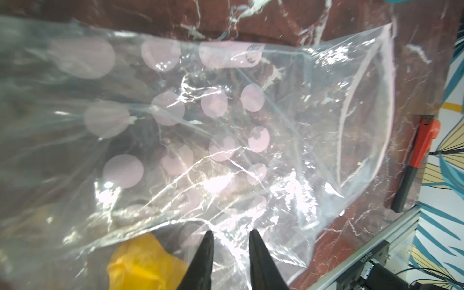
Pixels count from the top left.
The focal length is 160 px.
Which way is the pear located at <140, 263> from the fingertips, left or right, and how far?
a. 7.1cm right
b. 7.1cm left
b

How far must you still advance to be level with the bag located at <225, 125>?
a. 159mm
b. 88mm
b

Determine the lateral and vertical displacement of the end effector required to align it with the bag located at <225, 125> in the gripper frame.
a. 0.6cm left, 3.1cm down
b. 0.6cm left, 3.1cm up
b

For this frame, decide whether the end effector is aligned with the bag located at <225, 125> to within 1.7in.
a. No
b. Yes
b

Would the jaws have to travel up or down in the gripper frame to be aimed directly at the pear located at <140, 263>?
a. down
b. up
a

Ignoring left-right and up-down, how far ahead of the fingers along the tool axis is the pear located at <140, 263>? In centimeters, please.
1.1cm

